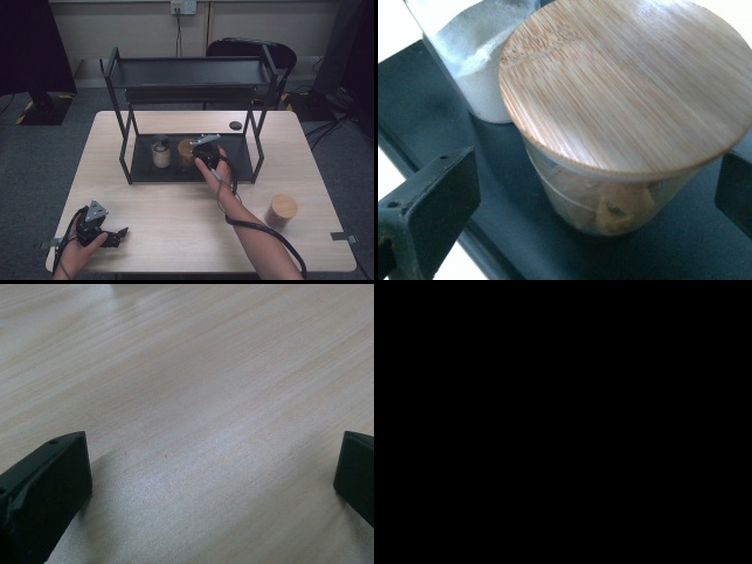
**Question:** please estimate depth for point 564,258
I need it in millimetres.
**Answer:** 122 millimetres

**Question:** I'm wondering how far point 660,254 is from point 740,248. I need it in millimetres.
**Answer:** 39 millimetres

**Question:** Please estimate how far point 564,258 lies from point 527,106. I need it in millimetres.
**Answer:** 89 millimetres

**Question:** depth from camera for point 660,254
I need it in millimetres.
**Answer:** 120 millimetres

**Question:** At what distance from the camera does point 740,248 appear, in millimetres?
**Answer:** 119 millimetres

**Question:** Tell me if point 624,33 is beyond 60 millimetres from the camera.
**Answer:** Yes

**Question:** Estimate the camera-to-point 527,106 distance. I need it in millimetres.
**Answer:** 62 millimetres

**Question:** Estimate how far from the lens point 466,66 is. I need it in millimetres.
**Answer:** 126 millimetres

